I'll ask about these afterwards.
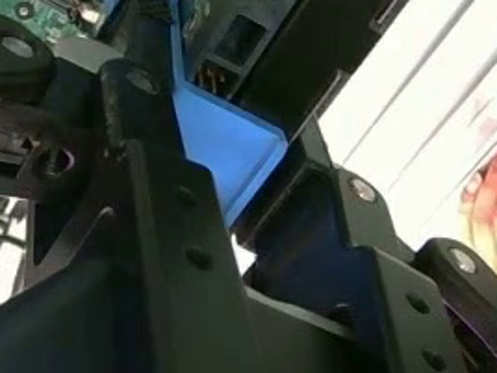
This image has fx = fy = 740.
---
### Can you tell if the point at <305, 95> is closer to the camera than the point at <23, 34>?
nope

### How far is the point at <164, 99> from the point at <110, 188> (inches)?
0.9

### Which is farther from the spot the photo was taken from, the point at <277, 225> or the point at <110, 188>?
point at <277, 225>

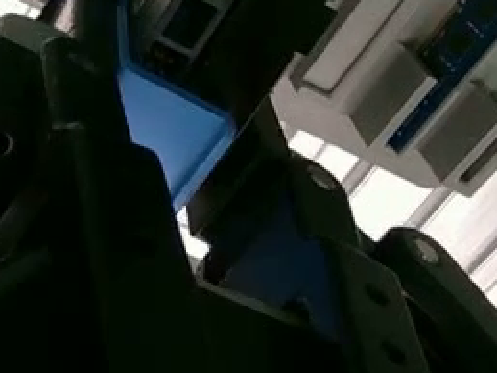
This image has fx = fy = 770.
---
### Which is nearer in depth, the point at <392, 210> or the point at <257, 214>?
point at <257, 214>

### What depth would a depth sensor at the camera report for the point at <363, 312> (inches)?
3.7

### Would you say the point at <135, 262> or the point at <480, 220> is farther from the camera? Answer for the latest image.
point at <480, 220>

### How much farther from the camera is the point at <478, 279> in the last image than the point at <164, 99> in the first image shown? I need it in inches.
11.0

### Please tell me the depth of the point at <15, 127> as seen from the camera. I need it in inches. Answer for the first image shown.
4.0

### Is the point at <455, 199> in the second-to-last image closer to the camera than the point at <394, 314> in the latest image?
nope

